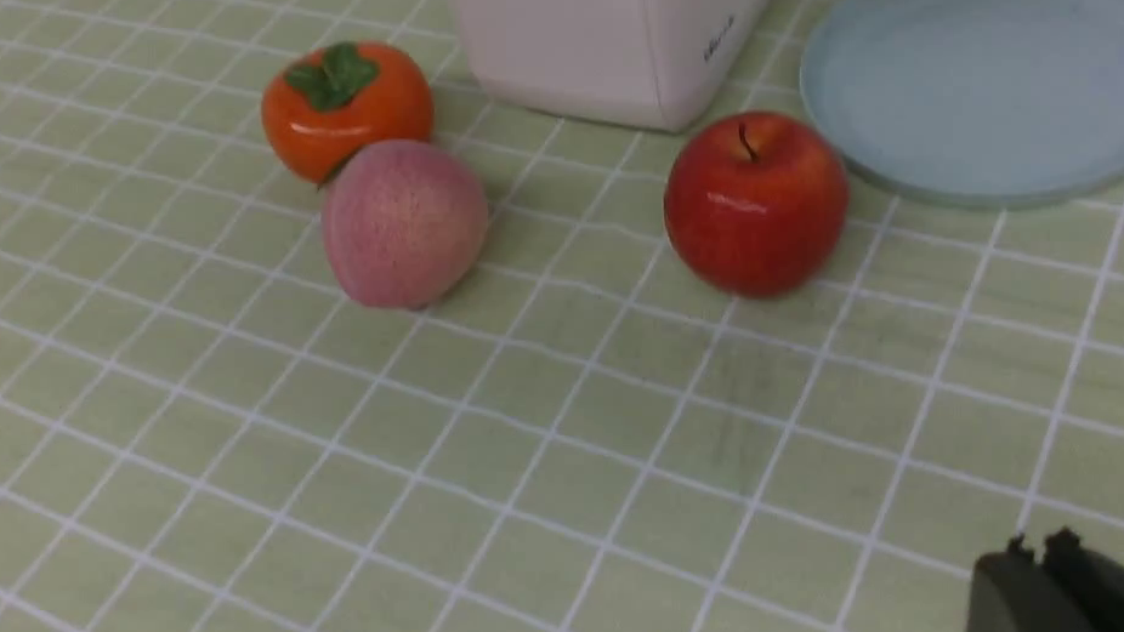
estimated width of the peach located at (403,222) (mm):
76
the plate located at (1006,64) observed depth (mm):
562
